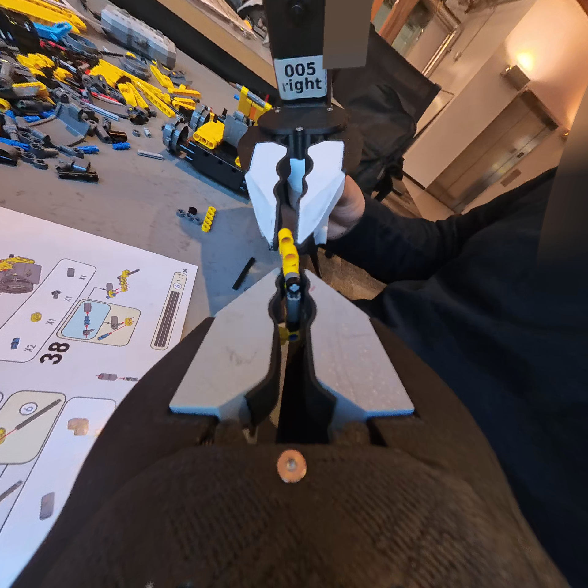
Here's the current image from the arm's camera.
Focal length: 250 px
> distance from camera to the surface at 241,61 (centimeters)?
55.2
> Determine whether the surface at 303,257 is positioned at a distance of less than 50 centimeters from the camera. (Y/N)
Y
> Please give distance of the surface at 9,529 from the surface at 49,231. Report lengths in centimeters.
15.6
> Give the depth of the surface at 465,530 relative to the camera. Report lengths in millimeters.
42
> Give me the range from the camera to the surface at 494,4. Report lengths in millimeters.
3976
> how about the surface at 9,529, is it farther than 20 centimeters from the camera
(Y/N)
N
